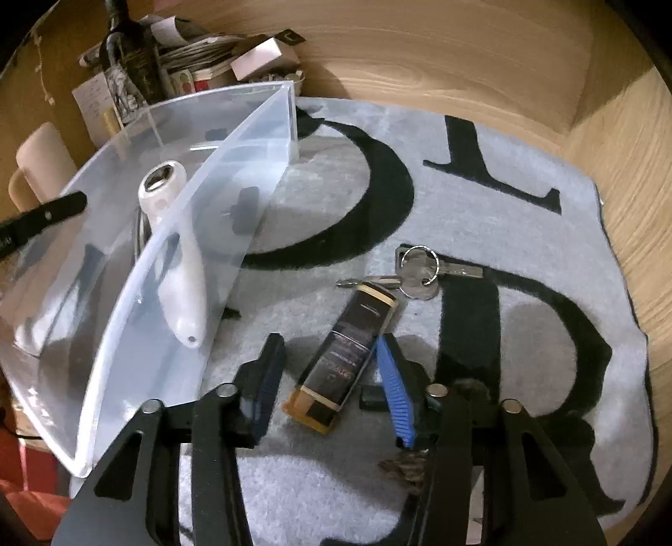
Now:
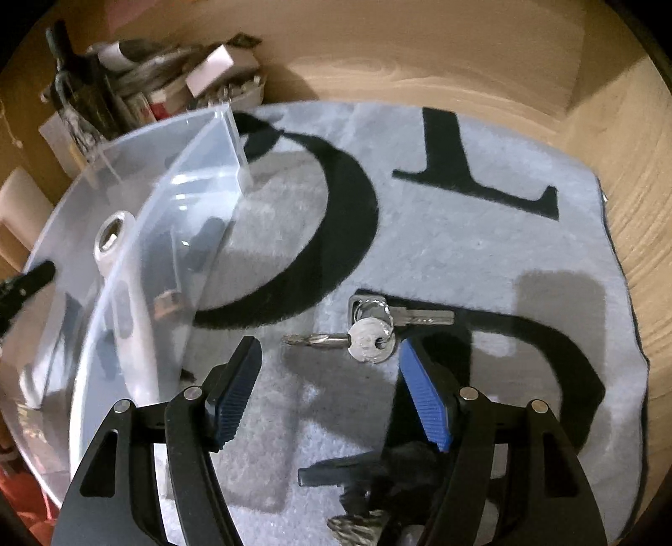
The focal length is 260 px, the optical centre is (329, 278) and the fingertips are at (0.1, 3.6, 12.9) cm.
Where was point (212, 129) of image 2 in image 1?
[277, 100]
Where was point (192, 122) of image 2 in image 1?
[257, 90]
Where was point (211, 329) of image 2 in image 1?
[261, 270]
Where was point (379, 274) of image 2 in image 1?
[418, 234]
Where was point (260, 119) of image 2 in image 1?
[300, 107]
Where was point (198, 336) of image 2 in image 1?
[247, 276]
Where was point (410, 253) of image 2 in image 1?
[442, 221]
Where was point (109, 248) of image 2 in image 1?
[157, 188]
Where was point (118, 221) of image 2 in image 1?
[168, 166]
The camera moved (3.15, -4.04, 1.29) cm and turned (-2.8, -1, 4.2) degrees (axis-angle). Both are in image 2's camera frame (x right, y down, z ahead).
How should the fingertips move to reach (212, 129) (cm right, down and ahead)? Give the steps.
Match in image 1: (277, 100)
Lens distortion: too large to triangulate
Depth: about 13.5 cm
Right of the camera: about -7.5 cm
Down from the camera: about -9.6 cm
From the fingertips = (right, down, depth) - fingertips = (-7.5, -9.6, 13.5) - (0.1, 3.6, 12.9) = (-7.6, -13.2, 0.6) cm
Is that point where the fingertips would close? no
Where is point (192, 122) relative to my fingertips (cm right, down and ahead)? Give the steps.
Match in image 1: (257, 90)
Lens distortion: too large to triangulate
Depth: about 14.6 cm
Right of the camera: about -10.0 cm
Down from the camera: about -11.5 cm
From the fingertips = (right, down, depth) - fingertips = (-10.0, -11.5, 14.6) - (0.1, 3.6, 12.9) = (-10.1, -15.1, 1.7) cm
Is that point where the fingertips would close? no
